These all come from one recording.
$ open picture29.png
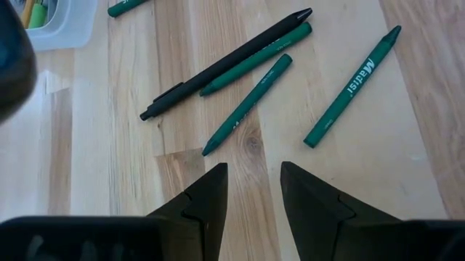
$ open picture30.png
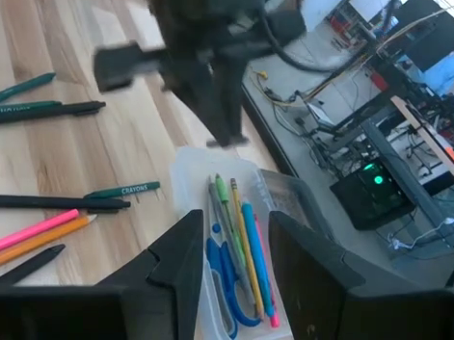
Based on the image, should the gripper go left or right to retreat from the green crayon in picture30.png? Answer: Right.
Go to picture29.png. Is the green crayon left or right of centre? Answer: Right.
